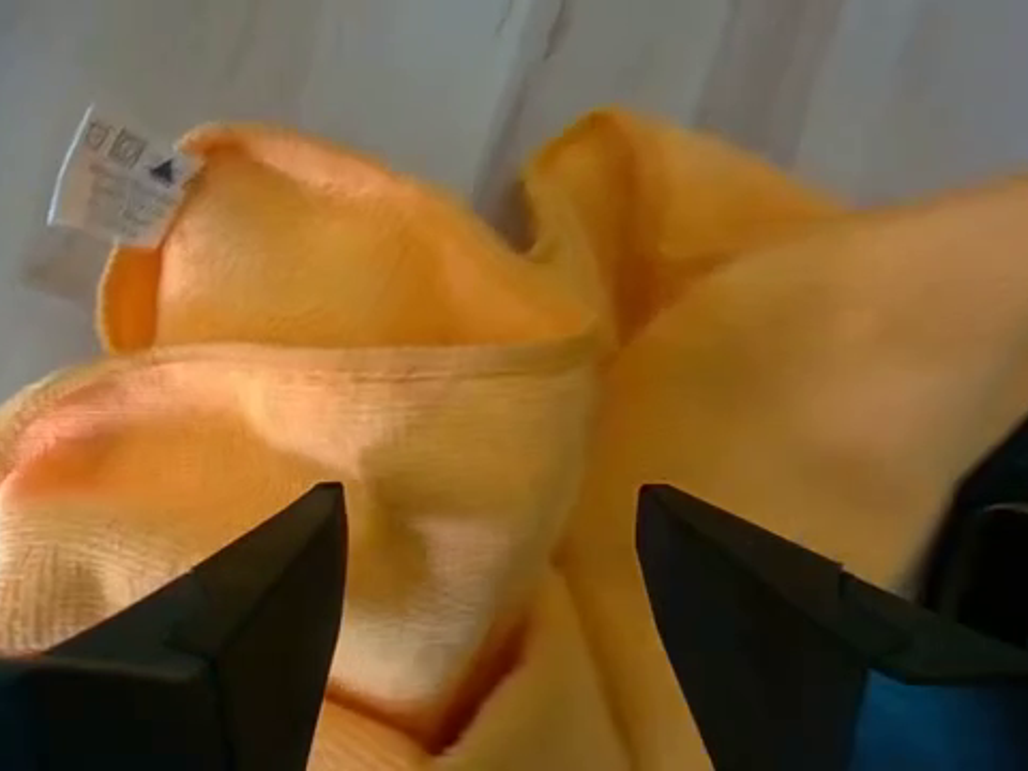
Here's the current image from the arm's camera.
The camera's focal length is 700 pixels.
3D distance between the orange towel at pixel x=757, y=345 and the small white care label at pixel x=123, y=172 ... 4.7 inches
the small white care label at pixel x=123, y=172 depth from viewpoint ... 4.7 inches
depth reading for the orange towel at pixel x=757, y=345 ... 5.3 inches
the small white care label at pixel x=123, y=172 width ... 0.8 inches
